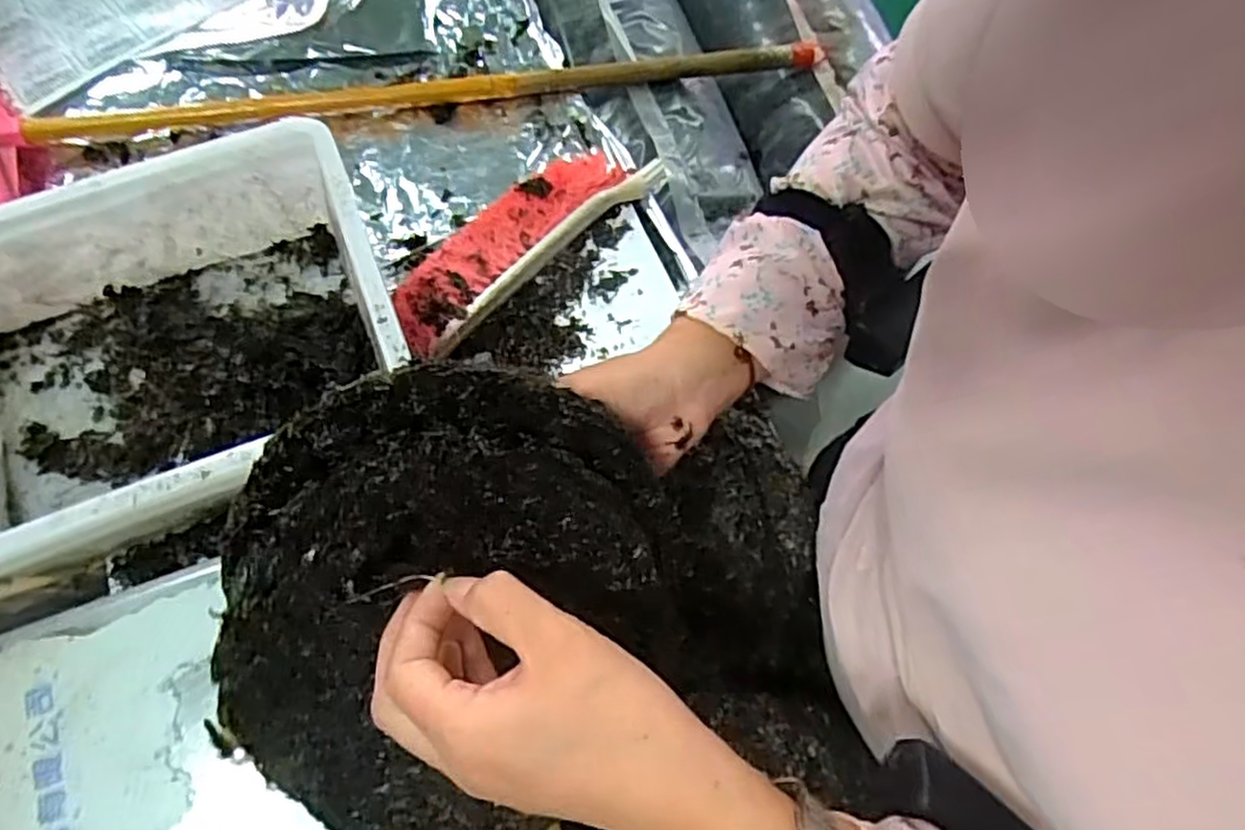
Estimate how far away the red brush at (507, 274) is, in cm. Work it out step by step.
Edge pixels: (411, 353), (657, 159)
Actual size across the line of sight: about 28.1 cm
Size in the image = sqrt((657 - 411)^2 + (353 - 159)^2) = 313 px
Focal length: about 740 px
Depth = focal length * actual size / size in the image = 740 * 28.1 / 313 = 66.4 cm
